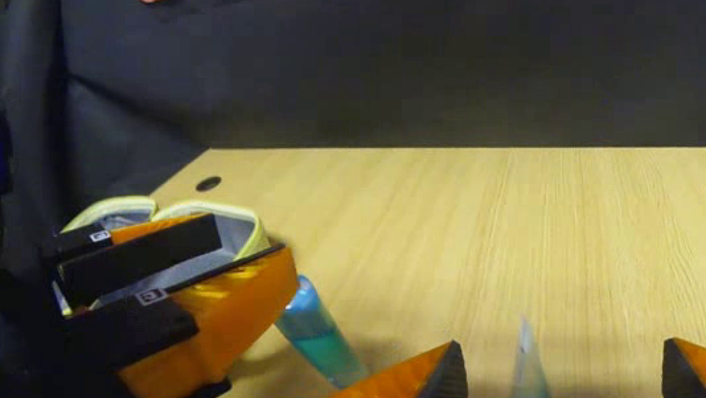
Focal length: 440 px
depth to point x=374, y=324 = 39 cm
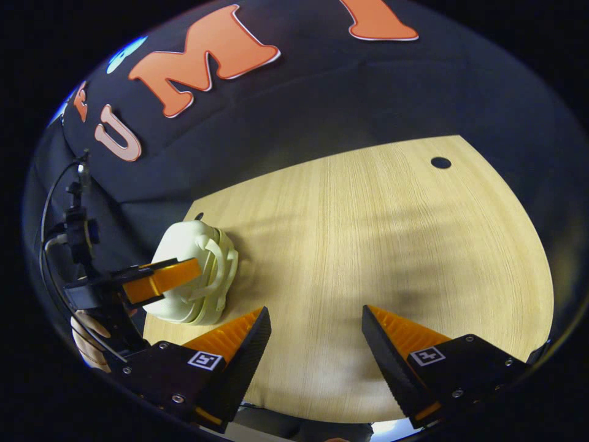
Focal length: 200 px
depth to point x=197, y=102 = 37 cm
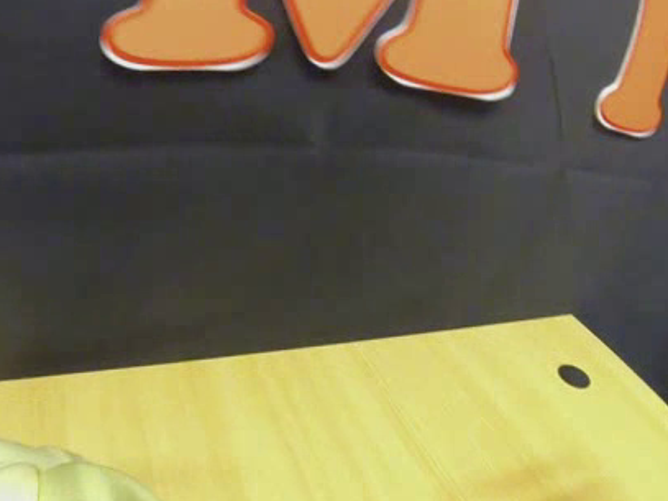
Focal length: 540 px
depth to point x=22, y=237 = 42 cm
